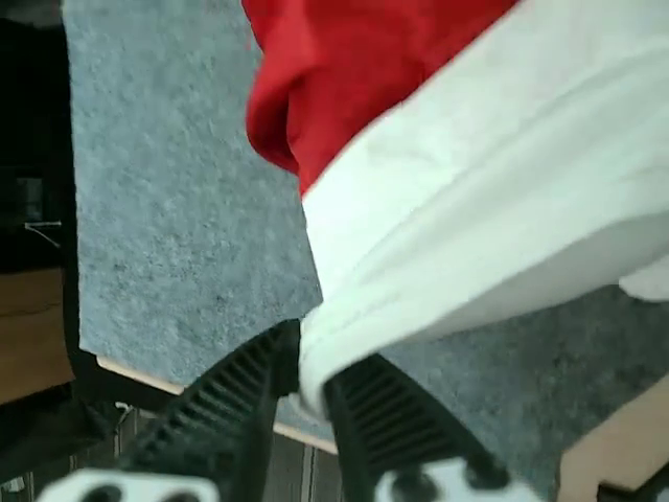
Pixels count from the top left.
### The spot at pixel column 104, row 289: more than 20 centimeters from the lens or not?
Yes.

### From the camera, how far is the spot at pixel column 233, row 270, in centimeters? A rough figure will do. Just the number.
32

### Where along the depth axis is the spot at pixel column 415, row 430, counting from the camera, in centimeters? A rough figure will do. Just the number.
9

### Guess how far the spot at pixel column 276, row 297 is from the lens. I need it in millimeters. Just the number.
310

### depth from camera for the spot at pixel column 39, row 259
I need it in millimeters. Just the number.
1026

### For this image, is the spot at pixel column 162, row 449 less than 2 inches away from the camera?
No.

